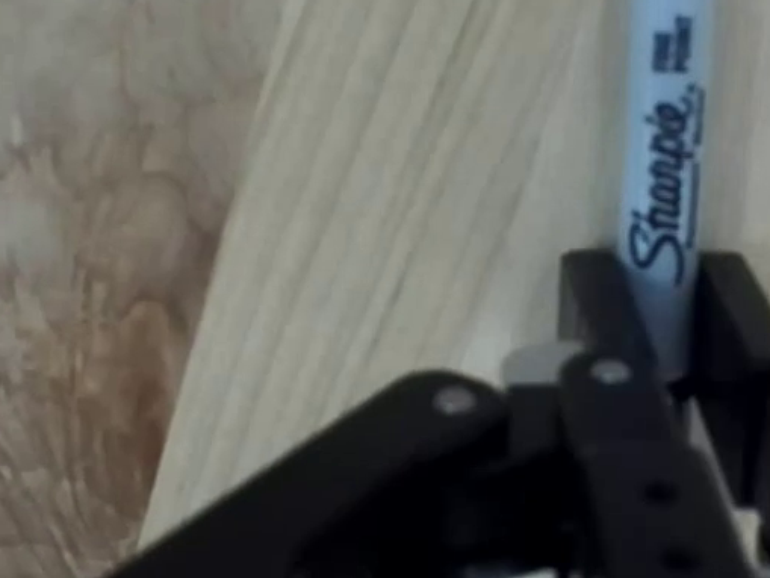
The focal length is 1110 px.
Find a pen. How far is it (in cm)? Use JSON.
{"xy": [670, 2], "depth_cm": 15.8}
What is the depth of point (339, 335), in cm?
18.2
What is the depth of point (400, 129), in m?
0.172
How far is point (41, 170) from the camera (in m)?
0.174
